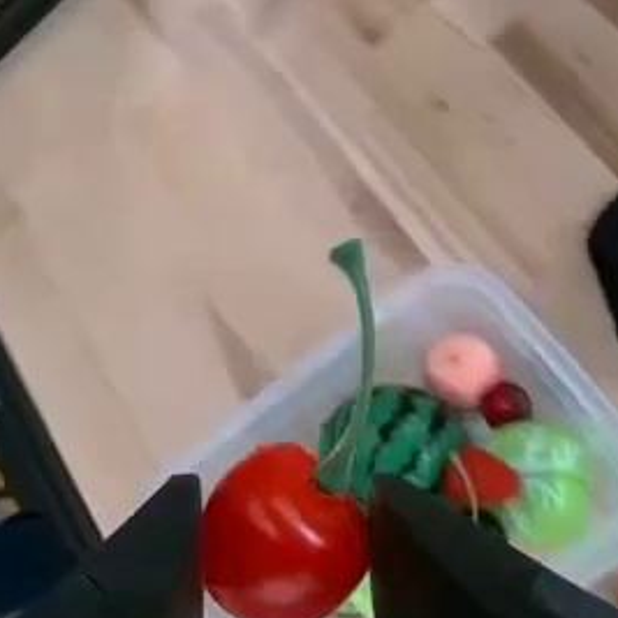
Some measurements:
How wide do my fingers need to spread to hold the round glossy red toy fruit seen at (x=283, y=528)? About 23 millimetres.
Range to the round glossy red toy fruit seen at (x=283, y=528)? About 98 millimetres.
